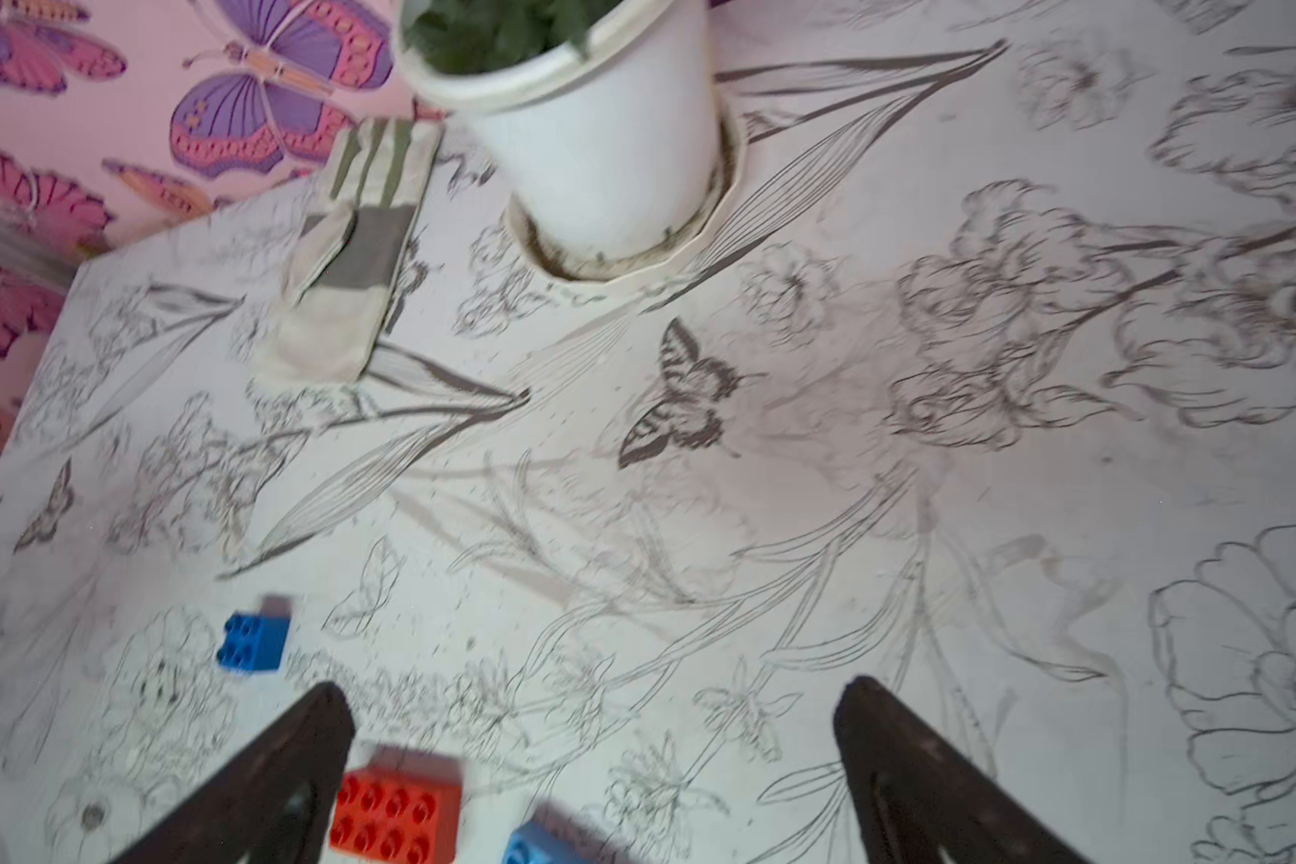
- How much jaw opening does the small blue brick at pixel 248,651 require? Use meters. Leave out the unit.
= 0.037
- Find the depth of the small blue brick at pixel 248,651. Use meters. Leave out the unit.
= 0.319
